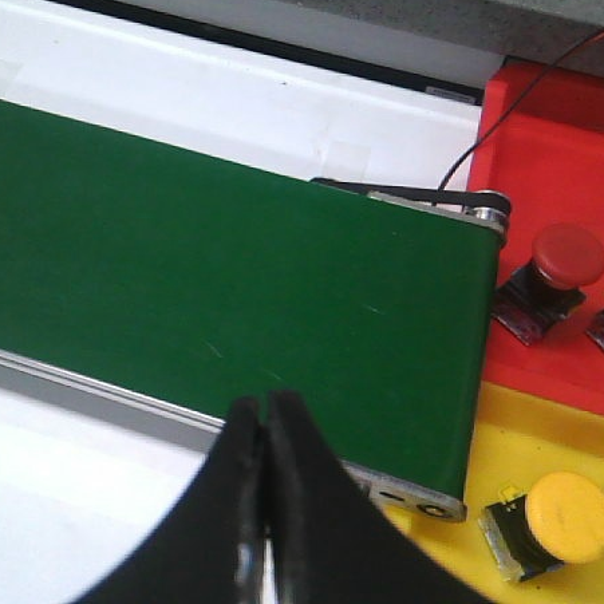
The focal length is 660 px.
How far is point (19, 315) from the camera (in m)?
0.331
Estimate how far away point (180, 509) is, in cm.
7.8
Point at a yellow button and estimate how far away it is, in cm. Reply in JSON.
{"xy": [572, 517], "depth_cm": 28.0}
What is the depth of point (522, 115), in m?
0.494
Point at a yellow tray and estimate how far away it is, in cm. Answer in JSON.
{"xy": [529, 437], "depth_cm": 37.2}
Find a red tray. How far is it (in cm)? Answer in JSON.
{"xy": [592, 152], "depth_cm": 48.0}
